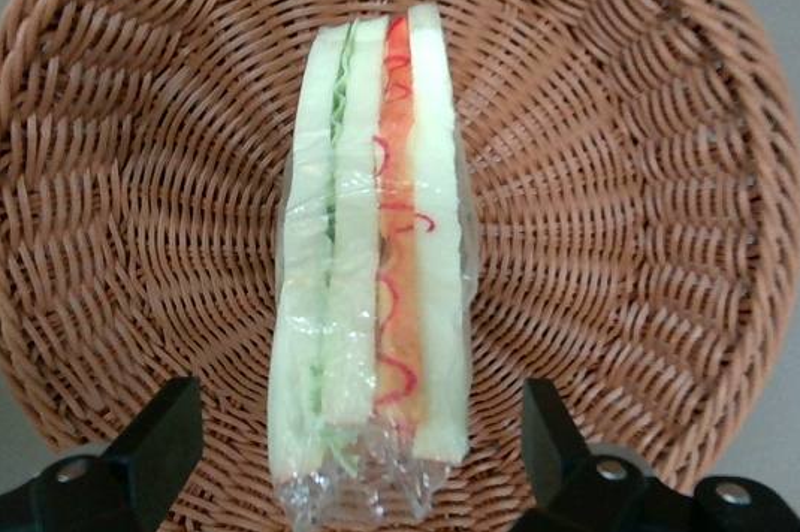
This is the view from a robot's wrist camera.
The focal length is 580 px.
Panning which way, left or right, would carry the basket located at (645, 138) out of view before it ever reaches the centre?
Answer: Left.
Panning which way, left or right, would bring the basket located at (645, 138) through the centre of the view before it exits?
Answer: Right.
